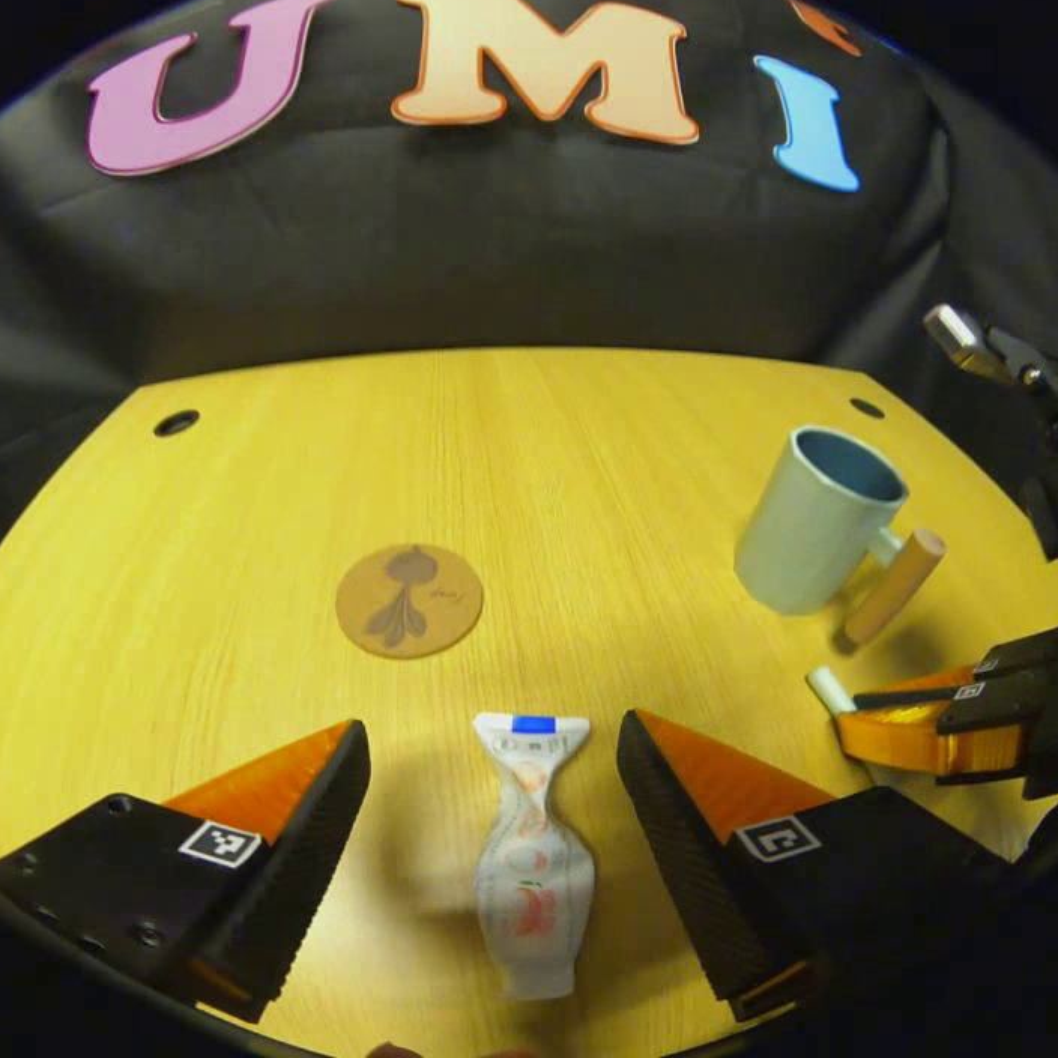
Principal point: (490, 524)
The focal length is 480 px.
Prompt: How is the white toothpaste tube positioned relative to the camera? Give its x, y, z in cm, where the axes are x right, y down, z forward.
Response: (1.5, 13.8, 13.4)

